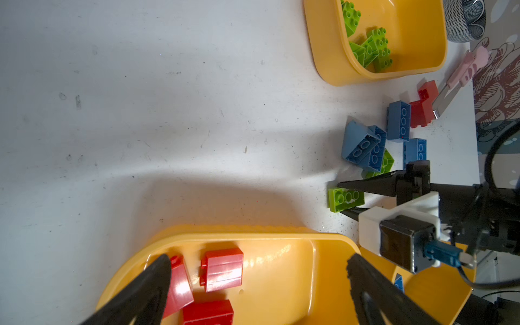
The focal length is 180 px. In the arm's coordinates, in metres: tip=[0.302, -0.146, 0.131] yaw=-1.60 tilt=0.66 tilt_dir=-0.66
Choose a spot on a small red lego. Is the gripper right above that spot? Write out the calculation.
Small red lego: at (221, 263)
Where the gripper would land: (211, 213)
Error right in the image ≈ 0.006 m
Error up in the image ≈ -0.045 m
Image right, in the arm's axes = (cos(yaw), sin(yaw)) = (cos(-1.60), sin(-1.60)) = (-0.029, -1.000)
Image up, in the arm's axes = (-sin(yaw), cos(yaw)) = (1.000, -0.029)
Move = error right × image right + error up × image up = 0.006 × (-0.029, -1.000) + (-0.045) × (1.000, -0.029) = (-0.045, -0.005) m
New position = tip + move = (0.302, -0.146) + (-0.045, -0.005) = (0.257, -0.151) m
Distance to move = √((-0.045)² + (-0.005)²) = 0.045 m
Lined up (within 0.02 m)? 0.045 ≥ 0.02, so no
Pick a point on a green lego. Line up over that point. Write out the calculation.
Green lego: at (344, 199)
Where the gripper would land: (211, 213)
Error right in the image ≈ 0.186 m
Error up in the image ≈ 0.004 m
Image right, in the arm's axes = (cos(yaw), sin(yaw)) = (cos(-1.60), sin(-1.60)) = (-0.029, -1.000)
Image up, in the arm's axes = (-sin(yaw), cos(yaw)) = (1.000, -0.029)
Move = error right × image right + error up × image up = 0.186 × (-0.029, -1.000) + 0.004 × (1.000, -0.029) = (-0.001, -0.186) m
New position = tip + move = (0.302, -0.146) + (-0.001, -0.186) = (0.301, -0.332) m
Distance to move = √((-0.001)² + (-0.186)²) = 0.186 m
Already lined up (within 0.02 m)? 0.186 ≥ 0.02, so no
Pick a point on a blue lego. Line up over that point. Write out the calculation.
Blue lego: at (399, 109)
Where the gripper would land: (211, 213)
Error right in the image ≈ 0.311 m
Error up in the image ≈ 0.141 m
Image right, in the arm's axes = (cos(yaw), sin(yaw)) = (cos(-1.60), sin(-1.60)) = (-0.029, -1.000)
Image up, in the arm's axes = (-sin(yaw), cos(yaw)) = (1.000, -0.029)
Move = error right × image right + error up × image up = 0.311 × (-0.029, -1.000) + 0.141 × (1.000, -0.029) = (0.132, -0.315) m
New position = tip + move = (0.302, -0.146) + (0.132, -0.315) = (0.434, -0.461) m
Distance to move = √(0.132² + (-0.315)²) = 0.342 m
Already lined up (within 0.02 m)? 0.342 ≥ 0.02, so no
